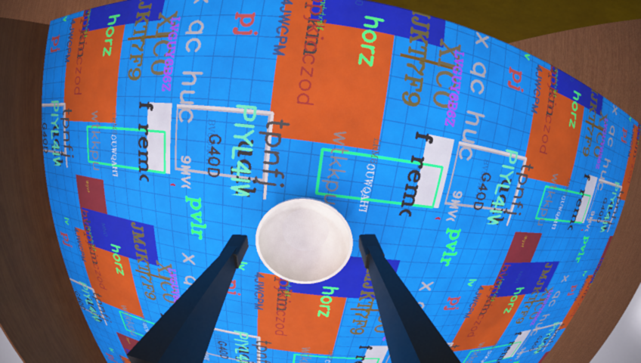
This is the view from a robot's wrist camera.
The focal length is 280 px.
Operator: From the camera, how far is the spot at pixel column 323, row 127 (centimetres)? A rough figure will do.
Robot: 28
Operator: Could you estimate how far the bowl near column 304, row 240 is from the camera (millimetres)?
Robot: 314
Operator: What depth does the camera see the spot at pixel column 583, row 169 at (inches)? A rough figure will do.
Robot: 12
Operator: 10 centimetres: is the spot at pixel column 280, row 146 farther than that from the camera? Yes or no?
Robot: Yes
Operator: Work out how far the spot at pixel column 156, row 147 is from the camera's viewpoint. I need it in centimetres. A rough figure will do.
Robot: 29
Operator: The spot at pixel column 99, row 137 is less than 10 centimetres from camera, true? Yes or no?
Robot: No
